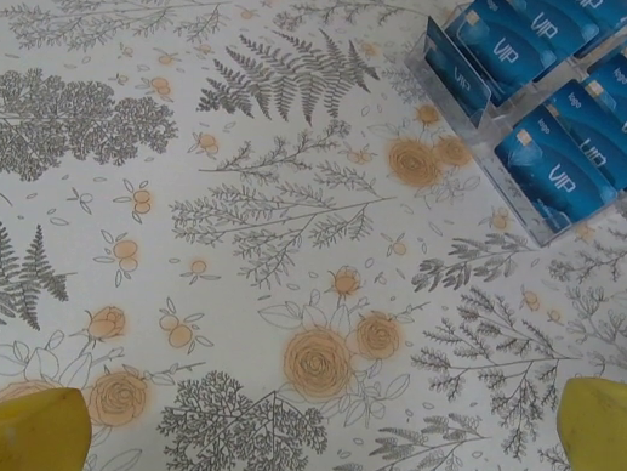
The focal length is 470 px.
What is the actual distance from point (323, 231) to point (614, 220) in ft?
0.828

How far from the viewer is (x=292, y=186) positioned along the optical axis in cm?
32.4

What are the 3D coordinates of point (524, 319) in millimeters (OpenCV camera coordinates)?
(143, 57, 318)

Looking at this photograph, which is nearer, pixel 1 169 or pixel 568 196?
pixel 1 169

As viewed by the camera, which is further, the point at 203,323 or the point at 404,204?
the point at 404,204

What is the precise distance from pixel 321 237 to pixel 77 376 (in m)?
0.161

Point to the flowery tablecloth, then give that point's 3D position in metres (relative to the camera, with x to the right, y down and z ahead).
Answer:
(164, 245), at (-0.089, 0.006, 0.281)

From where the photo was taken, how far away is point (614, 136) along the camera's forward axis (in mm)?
330

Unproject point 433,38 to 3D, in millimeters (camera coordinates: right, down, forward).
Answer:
(98, -161, 385)

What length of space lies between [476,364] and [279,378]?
124 mm

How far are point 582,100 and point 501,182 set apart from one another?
0.263 feet

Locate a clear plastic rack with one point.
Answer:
[542, 228]

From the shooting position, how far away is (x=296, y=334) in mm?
275

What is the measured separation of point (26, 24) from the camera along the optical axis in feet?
1.098

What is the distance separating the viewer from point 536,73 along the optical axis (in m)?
0.359

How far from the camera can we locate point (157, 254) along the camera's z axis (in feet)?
0.909

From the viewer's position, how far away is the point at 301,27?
0.406 meters

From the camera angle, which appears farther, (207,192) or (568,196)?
(568,196)

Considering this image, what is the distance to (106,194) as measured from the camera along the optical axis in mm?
287
